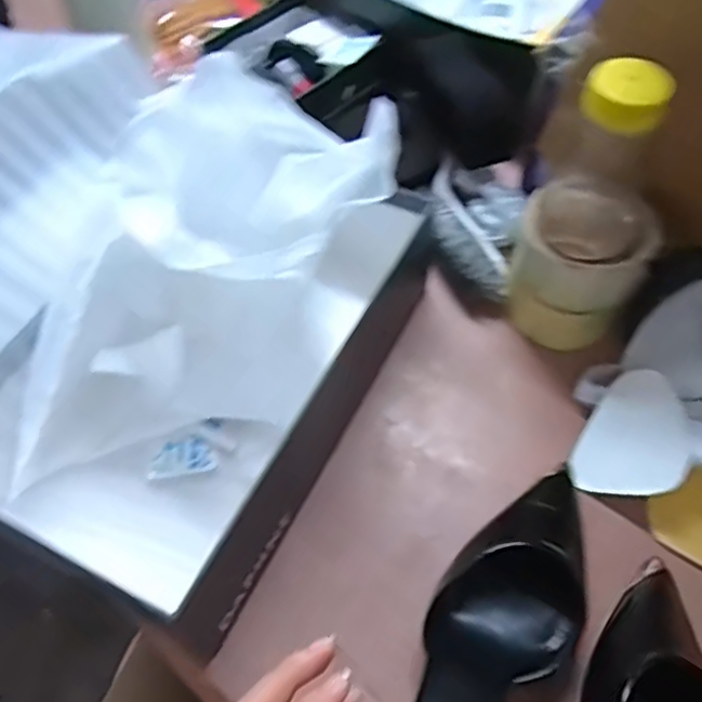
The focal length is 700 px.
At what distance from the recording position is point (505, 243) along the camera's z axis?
0.517 m

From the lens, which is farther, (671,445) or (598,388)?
(598,388)

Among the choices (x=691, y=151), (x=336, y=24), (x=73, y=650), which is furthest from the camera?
(x=73, y=650)

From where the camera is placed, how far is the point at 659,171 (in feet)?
1.688

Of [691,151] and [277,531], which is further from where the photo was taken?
[691,151]

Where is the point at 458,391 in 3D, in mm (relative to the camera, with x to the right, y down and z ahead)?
(75, 28, 489)

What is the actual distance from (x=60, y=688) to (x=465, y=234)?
1013mm

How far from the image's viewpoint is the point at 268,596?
1.341 feet

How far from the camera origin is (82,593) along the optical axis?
1.129 meters

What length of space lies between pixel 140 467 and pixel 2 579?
2.614 feet

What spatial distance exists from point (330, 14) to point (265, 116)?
1.003ft

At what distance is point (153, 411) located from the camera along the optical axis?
46.3 centimetres

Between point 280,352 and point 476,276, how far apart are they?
0.151 metres

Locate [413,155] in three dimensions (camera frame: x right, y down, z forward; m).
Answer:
(0.056, -0.173, 0.617)

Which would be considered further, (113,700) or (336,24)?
(336,24)

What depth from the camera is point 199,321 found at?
1.544 feet

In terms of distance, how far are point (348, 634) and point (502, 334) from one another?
0.237 m

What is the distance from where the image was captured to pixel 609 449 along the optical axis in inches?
17.04

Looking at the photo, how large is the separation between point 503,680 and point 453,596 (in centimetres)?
4.8

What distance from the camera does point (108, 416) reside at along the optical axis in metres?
0.459

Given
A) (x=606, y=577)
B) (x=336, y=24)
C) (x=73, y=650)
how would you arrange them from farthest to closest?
1. (x=73, y=650)
2. (x=336, y=24)
3. (x=606, y=577)

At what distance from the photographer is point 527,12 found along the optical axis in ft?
2.266

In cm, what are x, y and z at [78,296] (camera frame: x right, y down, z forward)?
(-16.0, -3.2, 41.3)
